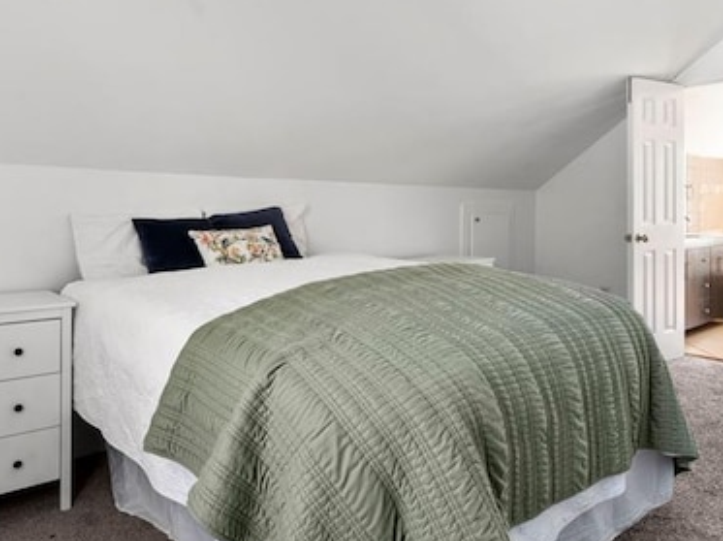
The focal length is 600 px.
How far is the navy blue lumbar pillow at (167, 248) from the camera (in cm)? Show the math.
Edge pixels: (133, 227), (212, 227)
Physical size ≈ 34.7 cm
Size in pixels = 212 − 133 = 79 px
Depth = focal length × physical size ÷ size in pixels = 600 × 34.7 ÷ 79 = 263.5 cm
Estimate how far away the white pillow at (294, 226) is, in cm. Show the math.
Edge pixels: (289, 204), (307, 256)
Physical size ≈ 30.1 cm
Size in pixels = √((307 − 289)² + (256 − 204)²) = 55 px
Depth = focal length × physical size ÷ size in pixels = 600 × 30.1 ÷ 55 = 328.4 cm
